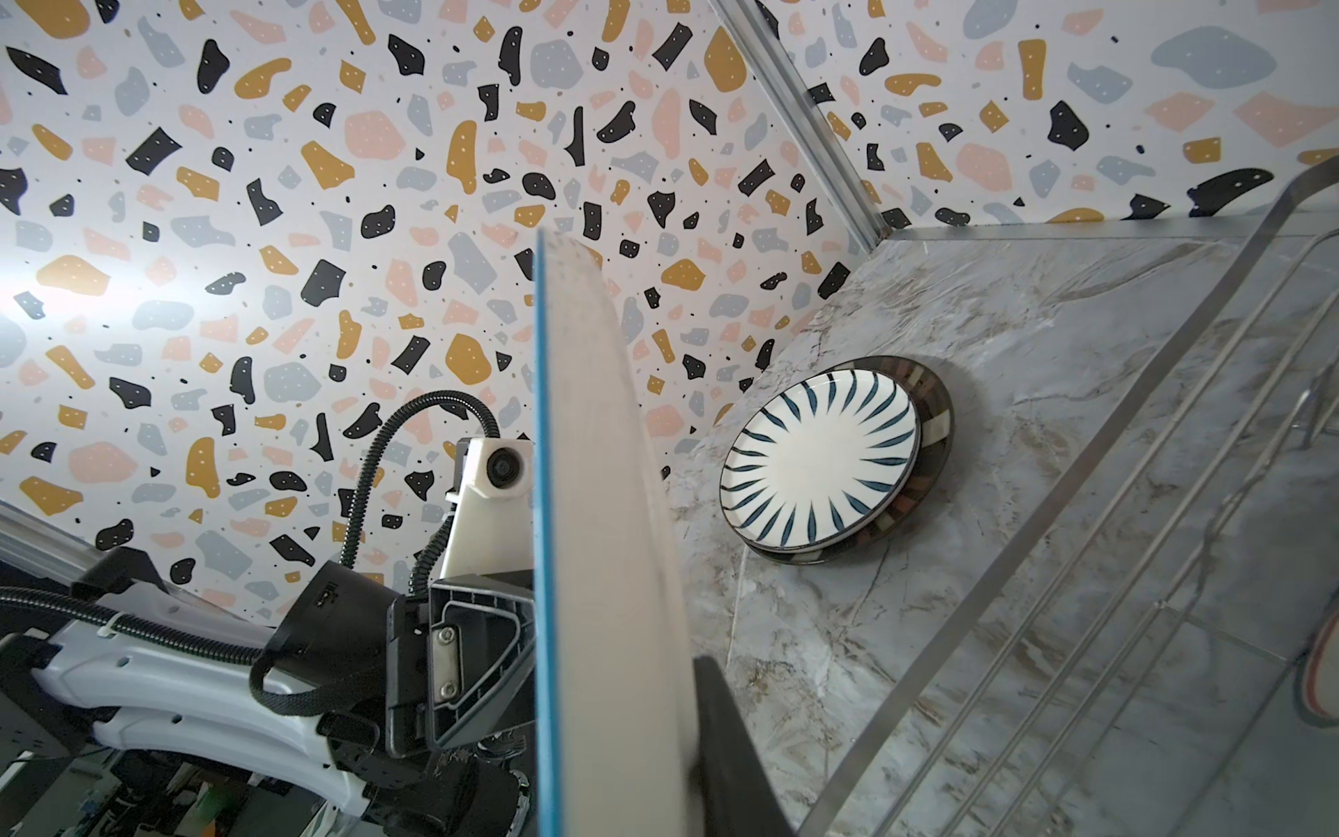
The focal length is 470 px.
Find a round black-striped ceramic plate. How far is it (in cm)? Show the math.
Pixel: (820, 457)
Edge pixels: (732, 527), (907, 395)
Size in pixels = √((907 - 732)² + (527 - 395)²) = 219 px
True size ≈ 19.4 cm
Distance = focal length · true size / size in pixels = 470 · 19.4 / 219 = 41.6 cm
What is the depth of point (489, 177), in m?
0.593
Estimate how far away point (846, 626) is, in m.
0.354
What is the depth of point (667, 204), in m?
0.647
